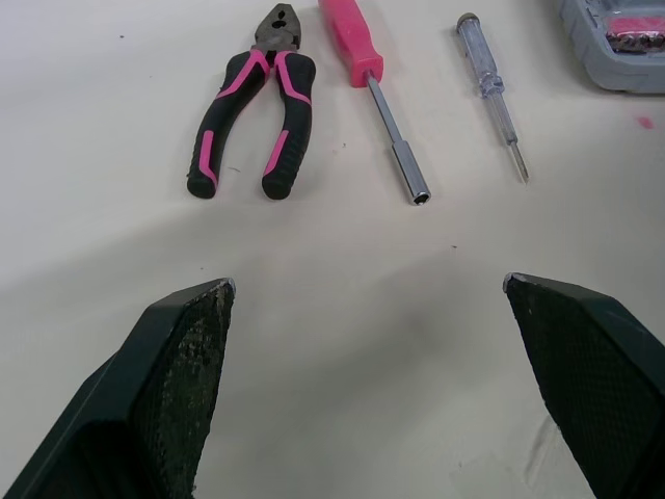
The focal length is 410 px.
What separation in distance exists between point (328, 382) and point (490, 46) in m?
0.206

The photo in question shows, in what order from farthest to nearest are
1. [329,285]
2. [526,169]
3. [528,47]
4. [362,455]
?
[528,47]
[526,169]
[329,285]
[362,455]

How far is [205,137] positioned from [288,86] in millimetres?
46

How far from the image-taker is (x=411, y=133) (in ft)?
0.646

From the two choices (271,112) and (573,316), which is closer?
(573,316)

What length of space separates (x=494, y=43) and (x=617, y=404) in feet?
0.736

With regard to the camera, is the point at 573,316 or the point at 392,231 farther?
the point at 392,231

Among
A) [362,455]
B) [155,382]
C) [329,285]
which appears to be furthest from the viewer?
[329,285]

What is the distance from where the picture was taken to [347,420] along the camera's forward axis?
5.17 inches

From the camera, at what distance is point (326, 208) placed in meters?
0.175

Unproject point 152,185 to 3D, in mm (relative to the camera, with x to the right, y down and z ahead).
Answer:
(-82, -29, 180)

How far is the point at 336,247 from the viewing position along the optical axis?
0.165m

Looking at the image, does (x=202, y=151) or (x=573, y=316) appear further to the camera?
(x=202, y=151)

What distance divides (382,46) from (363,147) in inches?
3.06

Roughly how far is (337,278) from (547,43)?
0.189 meters

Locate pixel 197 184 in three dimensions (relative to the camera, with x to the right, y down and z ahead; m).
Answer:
(-0.058, -0.028, 0.171)

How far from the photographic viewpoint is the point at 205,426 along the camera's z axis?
0.078 metres

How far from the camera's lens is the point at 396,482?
125 mm

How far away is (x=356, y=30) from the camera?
22.3 cm

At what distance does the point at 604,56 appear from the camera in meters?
0.214

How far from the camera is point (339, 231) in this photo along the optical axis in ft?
0.554

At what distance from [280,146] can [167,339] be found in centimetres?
12.5

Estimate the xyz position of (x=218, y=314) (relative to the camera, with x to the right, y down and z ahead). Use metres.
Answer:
(-0.027, 0.014, 0.092)
